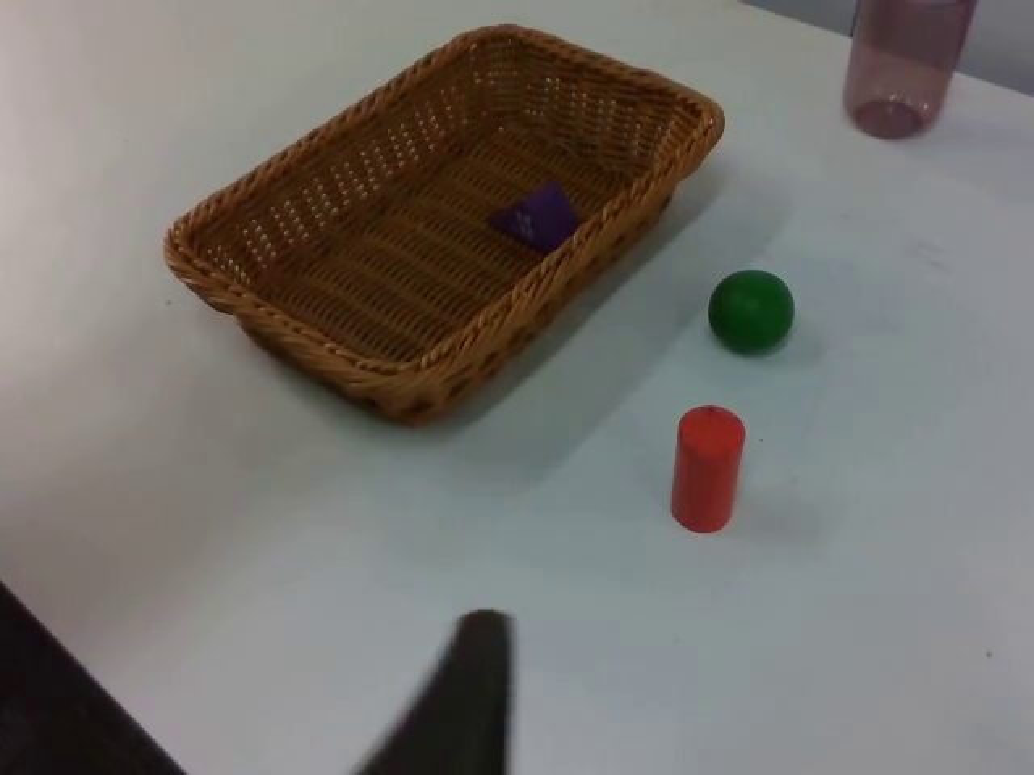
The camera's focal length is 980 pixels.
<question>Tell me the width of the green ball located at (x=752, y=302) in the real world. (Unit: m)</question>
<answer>About 0.043 m, judging by the image.</answer>
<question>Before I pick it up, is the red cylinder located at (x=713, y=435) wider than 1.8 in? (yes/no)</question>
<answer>no</answer>
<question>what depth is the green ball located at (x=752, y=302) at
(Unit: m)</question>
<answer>It's 0.511 m away.</answer>
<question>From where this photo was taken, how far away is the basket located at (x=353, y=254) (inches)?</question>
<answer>The camera is 23.5 in from the basket located at (x=353, y=254).</answer>
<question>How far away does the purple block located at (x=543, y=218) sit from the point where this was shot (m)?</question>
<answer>0.576 m, roughly.</answer>
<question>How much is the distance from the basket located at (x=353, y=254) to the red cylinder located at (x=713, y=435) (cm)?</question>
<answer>27.5 cm or so.</answer>
